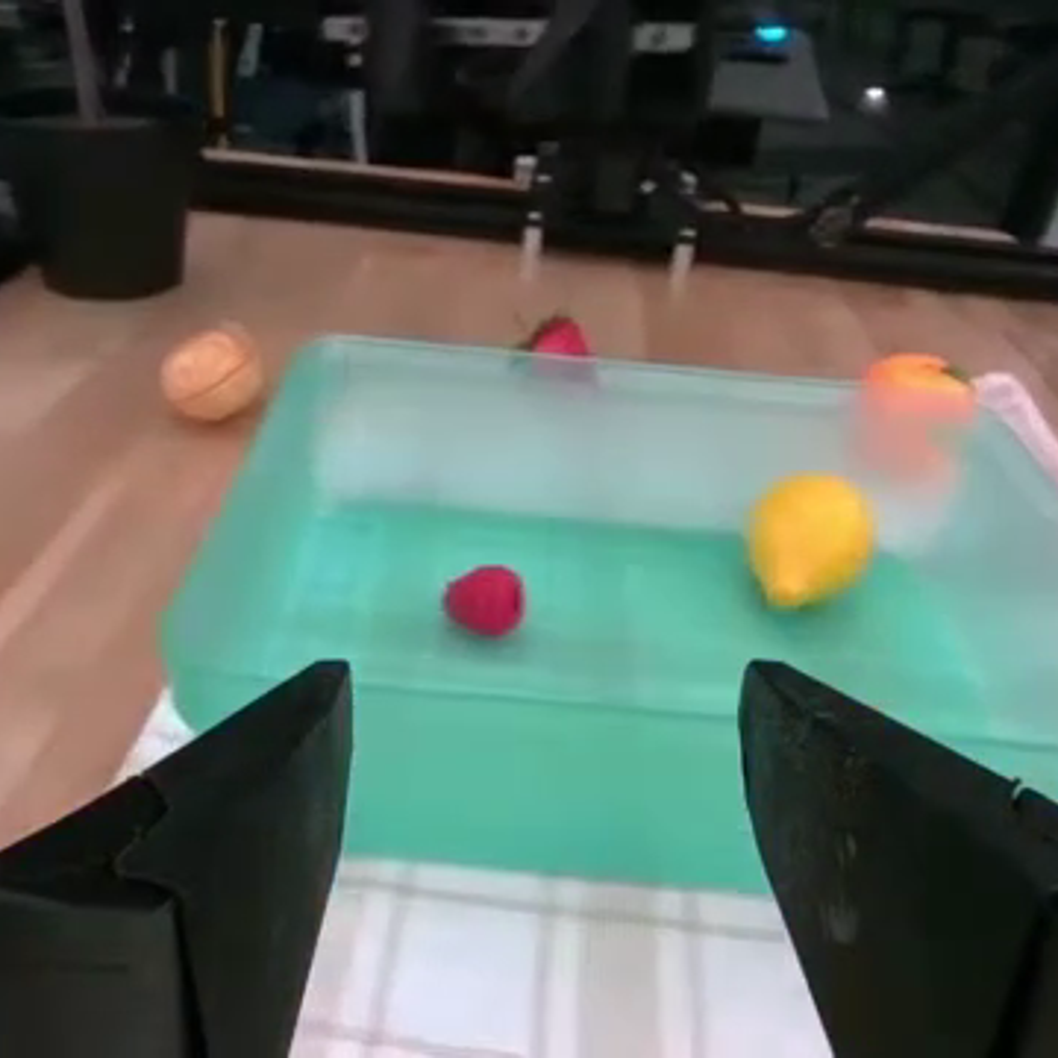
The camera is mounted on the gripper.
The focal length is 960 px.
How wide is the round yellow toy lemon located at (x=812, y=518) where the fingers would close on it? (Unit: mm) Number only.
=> 45
